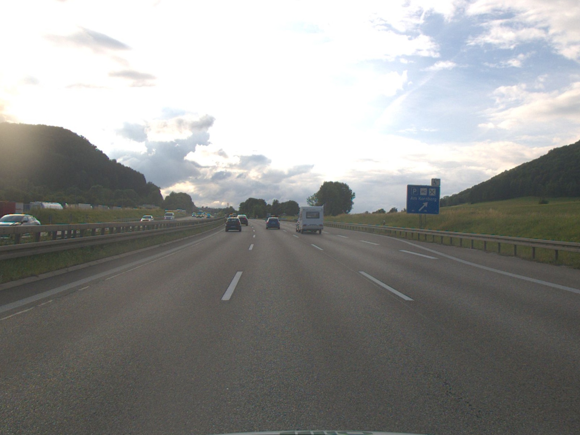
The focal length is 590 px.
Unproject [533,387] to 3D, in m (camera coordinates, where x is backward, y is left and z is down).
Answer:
(-5.33, -2.22, 1.48)

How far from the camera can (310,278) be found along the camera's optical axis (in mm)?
15072

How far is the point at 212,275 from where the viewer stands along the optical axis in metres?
15.9

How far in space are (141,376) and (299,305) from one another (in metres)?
5.05

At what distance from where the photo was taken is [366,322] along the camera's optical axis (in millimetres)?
8674

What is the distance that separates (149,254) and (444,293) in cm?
1543

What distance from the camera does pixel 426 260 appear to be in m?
21.2

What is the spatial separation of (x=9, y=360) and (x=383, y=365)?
13.4 ft

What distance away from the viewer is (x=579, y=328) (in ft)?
27.1

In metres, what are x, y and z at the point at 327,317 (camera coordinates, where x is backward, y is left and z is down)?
(-9.16, -0.59, 1.49)

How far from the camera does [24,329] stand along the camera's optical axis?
8.09m

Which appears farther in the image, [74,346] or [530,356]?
[74,346]

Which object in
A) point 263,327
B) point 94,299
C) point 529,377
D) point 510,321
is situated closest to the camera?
point 529,377

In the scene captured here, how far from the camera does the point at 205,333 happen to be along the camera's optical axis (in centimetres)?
788

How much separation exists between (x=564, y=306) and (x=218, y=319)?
6079mm

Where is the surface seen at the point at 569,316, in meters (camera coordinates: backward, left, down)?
(-9.17, -4.40, 1.48)

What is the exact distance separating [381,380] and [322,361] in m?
0.94

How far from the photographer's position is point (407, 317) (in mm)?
9120

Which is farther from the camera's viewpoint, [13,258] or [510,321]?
[13,258]

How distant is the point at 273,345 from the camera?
7.12 metres

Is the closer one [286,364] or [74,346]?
[286,364]

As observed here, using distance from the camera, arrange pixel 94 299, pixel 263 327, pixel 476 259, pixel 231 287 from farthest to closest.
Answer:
pixel 476 259
pixel 231 287
pixel 94 299
pixel 263 327

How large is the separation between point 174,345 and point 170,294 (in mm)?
4892
